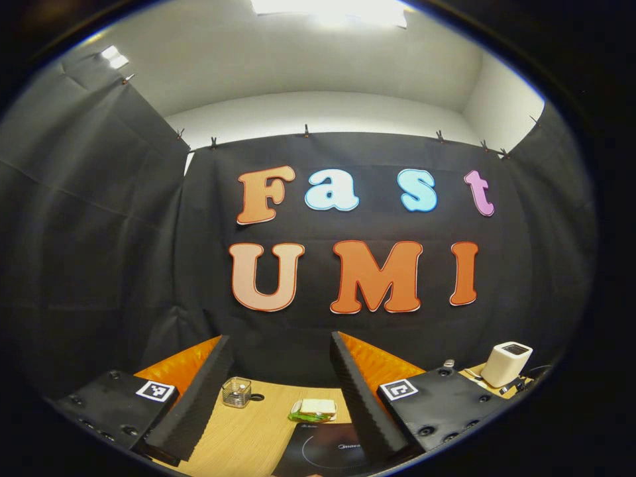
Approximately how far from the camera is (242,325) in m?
0.733

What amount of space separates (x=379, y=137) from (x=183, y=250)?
122.2 cm

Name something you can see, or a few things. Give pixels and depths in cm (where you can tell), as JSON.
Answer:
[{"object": "white ceiling", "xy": [276, 53]}, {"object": "plain white room wall", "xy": [316, 109], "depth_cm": 197.8}, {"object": "bright ceiling light panel", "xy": [329, 8]}, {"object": "smaller light", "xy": [116, 61]}, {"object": "black cloth wall", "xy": [104, 232], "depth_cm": 39.3}]

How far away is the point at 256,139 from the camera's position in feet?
3.739

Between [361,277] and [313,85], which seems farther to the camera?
[313,85]

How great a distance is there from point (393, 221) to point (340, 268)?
1.020ft

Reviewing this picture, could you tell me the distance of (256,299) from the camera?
0.748m

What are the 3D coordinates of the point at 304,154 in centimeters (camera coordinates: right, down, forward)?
(-5.5, -50.4, 102.4)

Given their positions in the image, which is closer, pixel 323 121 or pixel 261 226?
pixel 261 226

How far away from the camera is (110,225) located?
42.5cm

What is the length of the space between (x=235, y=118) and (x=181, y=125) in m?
0.873

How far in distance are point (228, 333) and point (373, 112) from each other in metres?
2.632

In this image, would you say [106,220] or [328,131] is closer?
[106,220]

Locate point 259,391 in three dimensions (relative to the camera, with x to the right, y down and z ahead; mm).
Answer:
(-166, 609, 523)

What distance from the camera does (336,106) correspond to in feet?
6.513

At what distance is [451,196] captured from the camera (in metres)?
0.848

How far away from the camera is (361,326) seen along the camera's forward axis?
0.714 m

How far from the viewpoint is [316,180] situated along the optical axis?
93.2cm
